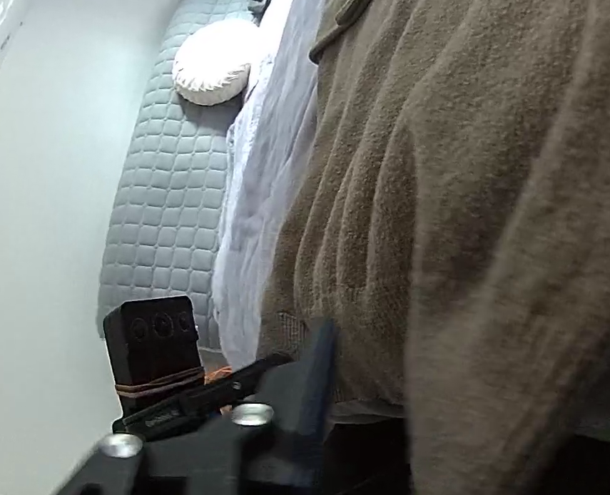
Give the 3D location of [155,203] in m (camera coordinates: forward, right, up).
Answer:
(1.514, -0.542, 0.149)

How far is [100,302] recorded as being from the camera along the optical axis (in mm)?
1443

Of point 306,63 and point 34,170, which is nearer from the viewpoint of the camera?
point 306,63

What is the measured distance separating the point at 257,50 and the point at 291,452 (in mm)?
1592

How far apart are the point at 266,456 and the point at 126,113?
2.018 m

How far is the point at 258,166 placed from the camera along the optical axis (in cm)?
80.0

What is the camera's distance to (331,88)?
395 millimetres

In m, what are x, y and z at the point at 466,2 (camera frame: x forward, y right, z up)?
(0.154, 0.064, 0.103)

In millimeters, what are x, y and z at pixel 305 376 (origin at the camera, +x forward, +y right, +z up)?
(96, 0, -29)

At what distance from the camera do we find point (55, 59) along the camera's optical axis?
1770 millimetres

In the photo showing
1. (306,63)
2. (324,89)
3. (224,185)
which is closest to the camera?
(324,89)

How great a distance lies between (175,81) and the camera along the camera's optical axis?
5.057ft

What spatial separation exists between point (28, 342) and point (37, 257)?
353 millimetres

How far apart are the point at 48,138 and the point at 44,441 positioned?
4.234 feet

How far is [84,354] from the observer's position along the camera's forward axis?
5.268 feet

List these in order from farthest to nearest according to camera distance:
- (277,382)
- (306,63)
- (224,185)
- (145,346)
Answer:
(224,185)
(306,63)
(145,346)
(277,382)

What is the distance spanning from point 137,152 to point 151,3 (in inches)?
38.83

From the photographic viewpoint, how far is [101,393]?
1588mm

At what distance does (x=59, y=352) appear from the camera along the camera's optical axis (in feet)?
5.196

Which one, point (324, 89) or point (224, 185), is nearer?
point (324, 89)

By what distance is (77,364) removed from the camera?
1.593 m

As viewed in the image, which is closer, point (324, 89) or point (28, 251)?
point (324, 89)

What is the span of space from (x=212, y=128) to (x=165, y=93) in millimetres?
278
